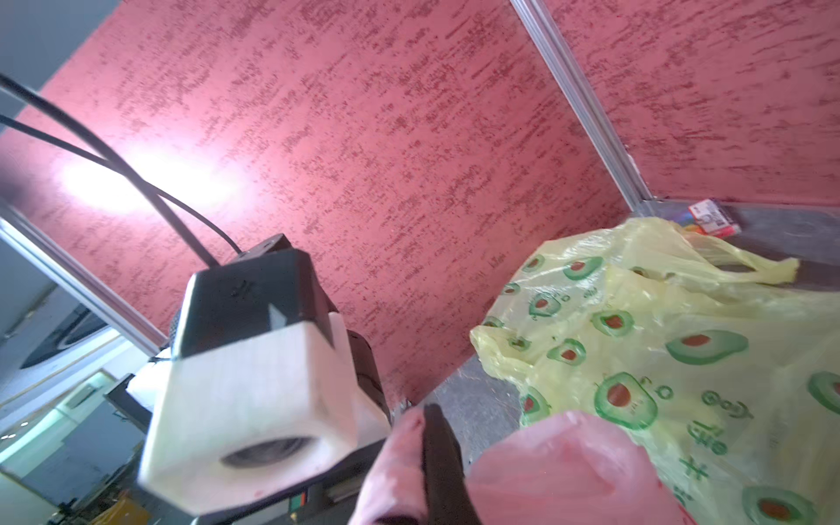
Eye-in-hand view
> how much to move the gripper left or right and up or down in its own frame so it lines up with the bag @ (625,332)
right by 10.8 inches; down by 6.6 inches
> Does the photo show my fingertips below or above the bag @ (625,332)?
below
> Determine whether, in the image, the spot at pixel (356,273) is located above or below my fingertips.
above
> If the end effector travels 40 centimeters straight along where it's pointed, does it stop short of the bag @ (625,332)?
no
